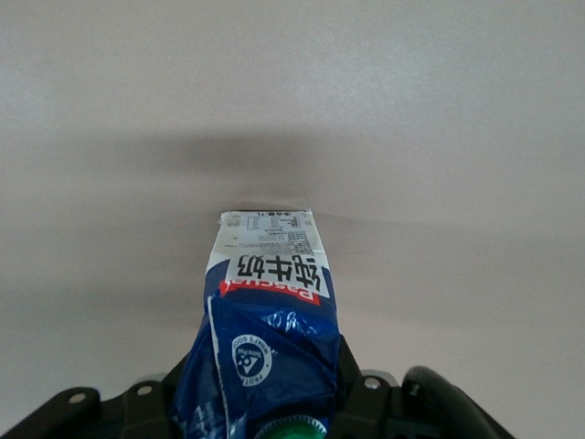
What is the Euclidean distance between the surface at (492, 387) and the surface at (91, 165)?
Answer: About 0.418 m.
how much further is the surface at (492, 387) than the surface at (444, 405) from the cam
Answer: About 0.242 m.
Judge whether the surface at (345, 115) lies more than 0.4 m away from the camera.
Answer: No.
